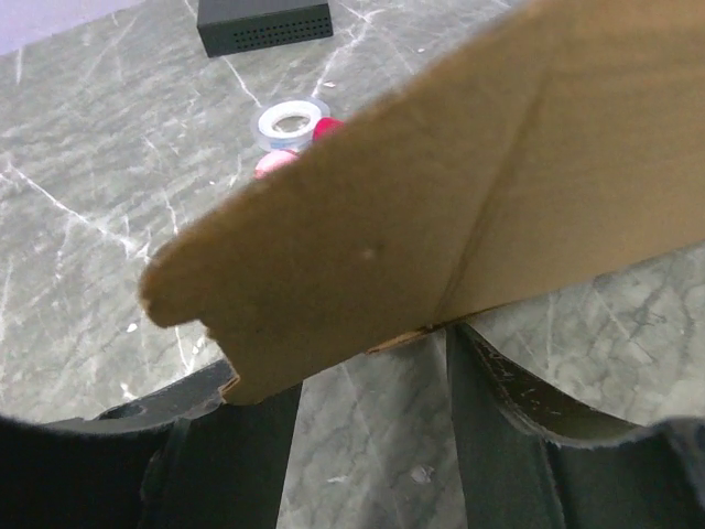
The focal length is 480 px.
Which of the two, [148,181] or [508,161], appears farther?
[148,181]

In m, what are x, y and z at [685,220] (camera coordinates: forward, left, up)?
(0.104, -0.078, 0.010)

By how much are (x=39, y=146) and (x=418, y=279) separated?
342mm

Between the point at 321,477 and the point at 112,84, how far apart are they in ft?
1.10

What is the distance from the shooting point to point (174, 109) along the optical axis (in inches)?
13.39

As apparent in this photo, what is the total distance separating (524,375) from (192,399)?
0.207 ft

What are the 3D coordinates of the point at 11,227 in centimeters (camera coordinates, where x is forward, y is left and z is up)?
(28.1, 18.9, 2.1)

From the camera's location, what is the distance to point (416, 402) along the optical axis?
0.603 feet

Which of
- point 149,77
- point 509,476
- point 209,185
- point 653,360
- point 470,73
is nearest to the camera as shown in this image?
point 470,73

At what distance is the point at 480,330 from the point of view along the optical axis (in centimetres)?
19.9

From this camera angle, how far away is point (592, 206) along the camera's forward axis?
79 mm

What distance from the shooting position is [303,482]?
172 millimetres

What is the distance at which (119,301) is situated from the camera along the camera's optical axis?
237 millimetres

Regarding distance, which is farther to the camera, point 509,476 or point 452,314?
point 452,314

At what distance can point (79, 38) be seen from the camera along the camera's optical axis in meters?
0.43

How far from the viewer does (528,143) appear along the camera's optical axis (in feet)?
0.19

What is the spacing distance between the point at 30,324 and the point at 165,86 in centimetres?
20.2

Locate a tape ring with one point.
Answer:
(289, 118)
